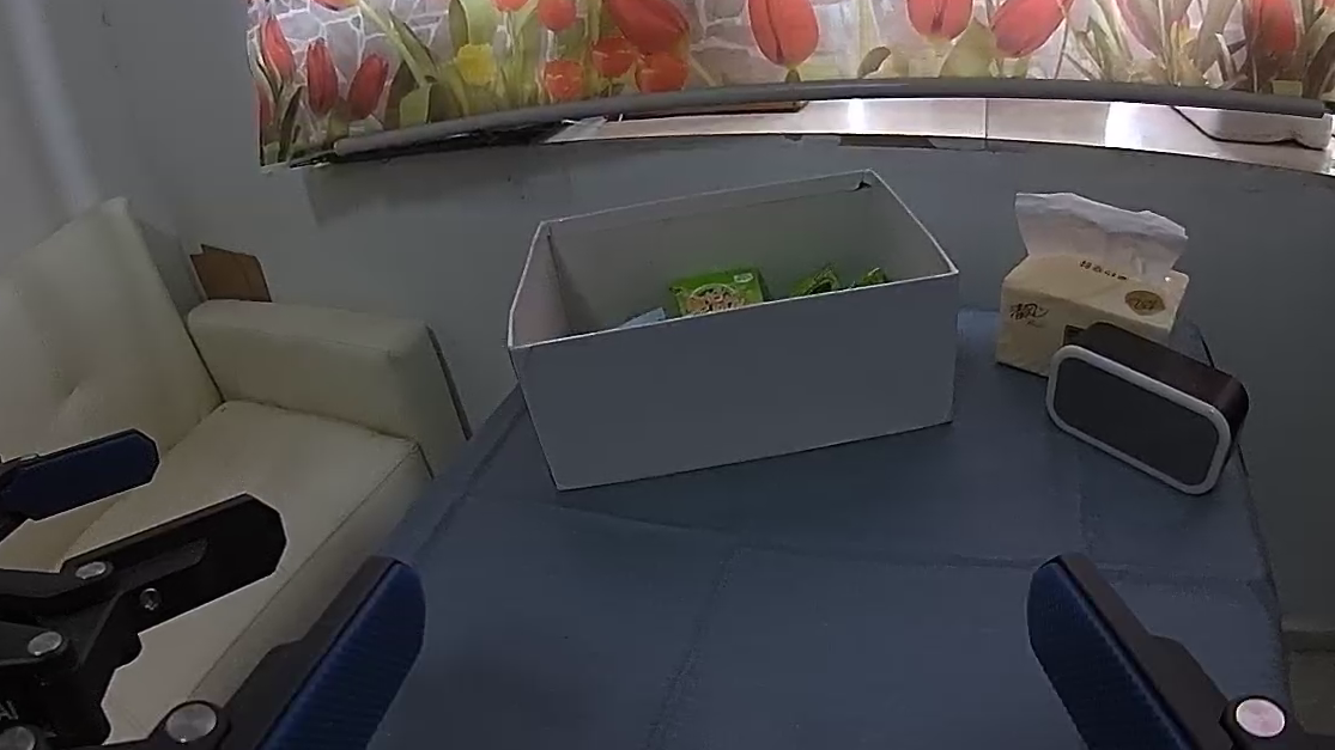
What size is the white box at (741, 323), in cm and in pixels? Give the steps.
Actual span: about 28.2 cm
Edges: (513, 362), (957, 288)
Span in pixels = sqrt((957 - 513)^2 + (362 - 288)^2) = 450 px
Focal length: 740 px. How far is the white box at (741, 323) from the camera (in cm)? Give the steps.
Distance from the camera = focal length * actual span / span in pixels = 740 * 28.2 / 450 = 46.4 cm
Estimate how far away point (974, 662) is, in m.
0.344
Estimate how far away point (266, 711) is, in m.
0.067
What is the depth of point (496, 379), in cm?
104.8
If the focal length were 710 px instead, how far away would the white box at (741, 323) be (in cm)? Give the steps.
Distance from the camera = focal length * actual span / span in pixels = 710 * 28.2 / 450 = 44.5 cm
